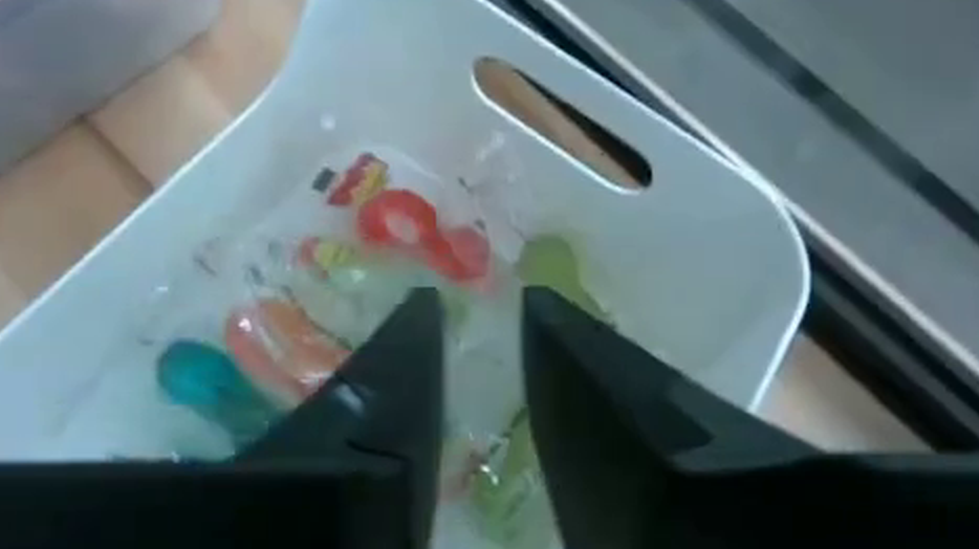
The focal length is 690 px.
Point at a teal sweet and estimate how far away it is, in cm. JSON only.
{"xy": [200, 380], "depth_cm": 18.6}
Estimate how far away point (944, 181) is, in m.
1.436
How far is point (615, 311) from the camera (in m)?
0.212
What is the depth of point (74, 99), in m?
0.224
